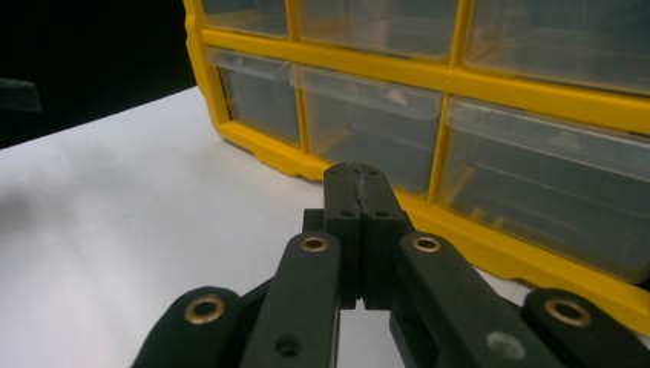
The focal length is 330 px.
In this picture, how far from the camera is the organizer at x=538, y=95? Report lengths in cm. 15.0 cm
I'm wondering how far the spot at x=239, y=31 is from the organizer at x=538, y=95. Report lengths in cm. 22.8 cm
Guess how far the spot at x=356, y=339 is from the lens. Report lengths in cm. 18.5 cm
